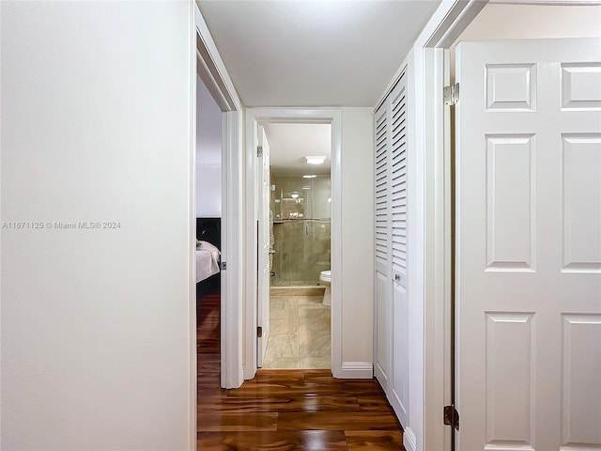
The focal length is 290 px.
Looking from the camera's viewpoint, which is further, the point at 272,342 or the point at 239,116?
the point at 272,342

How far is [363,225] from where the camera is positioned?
236 cm

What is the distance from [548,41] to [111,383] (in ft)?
6.86

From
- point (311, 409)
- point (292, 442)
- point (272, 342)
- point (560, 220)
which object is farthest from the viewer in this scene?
point (272, 342)

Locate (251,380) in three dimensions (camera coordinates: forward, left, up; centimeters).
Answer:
(228, 39, -123)

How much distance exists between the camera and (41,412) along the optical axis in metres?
0.54

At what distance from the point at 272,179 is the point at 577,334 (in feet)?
15.8

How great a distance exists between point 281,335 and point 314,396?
1.10m

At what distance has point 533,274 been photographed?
130 cm

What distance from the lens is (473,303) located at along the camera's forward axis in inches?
52.2

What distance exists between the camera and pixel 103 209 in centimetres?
69

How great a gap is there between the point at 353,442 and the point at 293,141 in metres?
3.09

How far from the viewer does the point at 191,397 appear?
1175mm

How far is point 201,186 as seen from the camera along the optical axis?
18.0ft

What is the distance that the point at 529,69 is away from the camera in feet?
4.28

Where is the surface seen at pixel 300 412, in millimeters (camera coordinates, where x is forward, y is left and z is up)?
(1900, -3, -1237)

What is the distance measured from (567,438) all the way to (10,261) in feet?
6.88

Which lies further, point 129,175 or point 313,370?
point 313,370

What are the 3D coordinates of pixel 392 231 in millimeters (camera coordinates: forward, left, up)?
(1896, -612, -40)

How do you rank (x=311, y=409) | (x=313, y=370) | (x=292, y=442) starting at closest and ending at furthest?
(x=292, y=442) < (x=311, y=409) < (x=313, y=370)

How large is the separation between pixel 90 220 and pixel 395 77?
1.84 meters

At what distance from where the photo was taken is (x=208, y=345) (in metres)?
2.97
